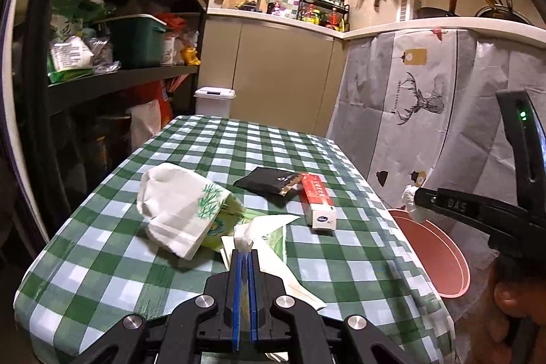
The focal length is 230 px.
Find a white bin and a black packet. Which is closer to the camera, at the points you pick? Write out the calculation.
White bin: pixel (212, 99), depth ≈ 104.9 cm
Black packet: pixel (264, 181), depth ≈ 34.6 cm
Comparison: 34.6 < 104.9
Closer to the camera: black packet
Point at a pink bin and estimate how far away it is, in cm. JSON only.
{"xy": [425, 242], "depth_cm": 41.7}
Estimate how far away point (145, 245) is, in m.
0.221
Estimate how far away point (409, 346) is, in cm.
14.4
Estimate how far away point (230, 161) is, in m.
0.426
